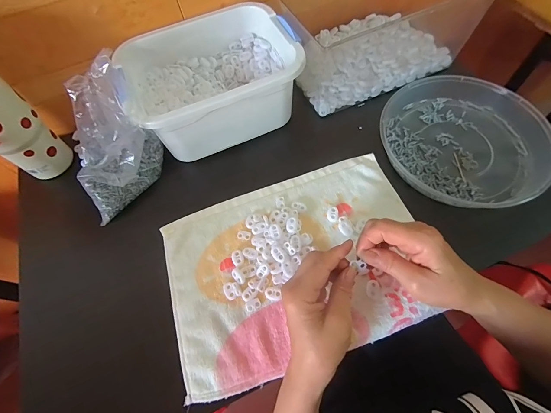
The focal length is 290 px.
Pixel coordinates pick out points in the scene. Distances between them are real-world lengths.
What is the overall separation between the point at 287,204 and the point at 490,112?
1.219 feet

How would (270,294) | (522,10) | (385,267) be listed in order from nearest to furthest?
(385,267), (270,294), (522,10)

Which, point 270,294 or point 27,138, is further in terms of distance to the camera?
point 27,138

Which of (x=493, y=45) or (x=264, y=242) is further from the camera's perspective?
(x=493, y=45)

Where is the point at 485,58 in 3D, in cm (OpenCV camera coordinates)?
(77.7, -54.7, 104.9)

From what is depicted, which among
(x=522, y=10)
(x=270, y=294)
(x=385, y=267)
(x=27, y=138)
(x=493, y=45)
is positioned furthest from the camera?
(x=493, y=45)

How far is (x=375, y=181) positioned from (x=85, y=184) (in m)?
0.425

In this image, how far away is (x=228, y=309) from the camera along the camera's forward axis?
0.363m

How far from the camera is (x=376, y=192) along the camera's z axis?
1.369ft

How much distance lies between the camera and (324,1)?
0.593 meters

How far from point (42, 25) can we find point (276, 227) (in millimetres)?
430

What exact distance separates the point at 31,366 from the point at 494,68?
58.53 inches

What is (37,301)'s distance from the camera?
15.96 inches

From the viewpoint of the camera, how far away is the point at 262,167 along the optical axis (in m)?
0.523

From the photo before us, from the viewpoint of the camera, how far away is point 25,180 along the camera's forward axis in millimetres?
478

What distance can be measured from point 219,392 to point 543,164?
1.696ft

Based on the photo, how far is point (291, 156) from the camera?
0.520 meters

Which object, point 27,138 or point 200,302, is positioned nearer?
point 200,302

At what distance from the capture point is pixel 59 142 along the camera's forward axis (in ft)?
1.550

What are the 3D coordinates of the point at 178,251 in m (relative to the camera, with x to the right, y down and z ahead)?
(-0.133, 0.061, 0.400)

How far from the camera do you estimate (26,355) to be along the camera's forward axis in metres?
0.362

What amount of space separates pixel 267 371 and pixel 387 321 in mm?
150

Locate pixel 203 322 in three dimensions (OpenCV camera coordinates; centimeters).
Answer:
(-8.7, 14.0, 35.5)
